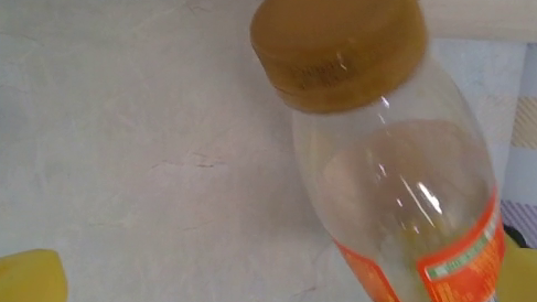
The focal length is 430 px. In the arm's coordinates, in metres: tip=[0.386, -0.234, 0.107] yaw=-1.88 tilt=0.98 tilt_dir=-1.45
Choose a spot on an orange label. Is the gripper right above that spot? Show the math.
Orange label: at (461, 274)
Where the gripper would land: (74, 200)
Gap right in the image ~ 0.072 m
Gap up in the image ~ -0.024 m
Image right, in the arm's axes = (cos(yaw), sin(yaw)) = (cos(-1.88), sin(-1.88)) = (-0.304, -0.953)
Image up, in the arm's axes = (-sin(yaw), cos(yaw)) = (0.953, -0.304)
Move = gap right * image right + gap up * image up = 0.072 * (-0.304, -0.953) + (-0.024) * (0.953, -0.304) = (-0.045, -0.061) m
New position = tip + move = (0.386, -0.234) + (-0.045, -0.061) = (0.341, -0.295) m
Distance to move = sqrt((-0.045)**2 + (-0.061)**2) = 0.076 m
Lined up (within 0.02 m)? 0.076 >= 0.02, so no
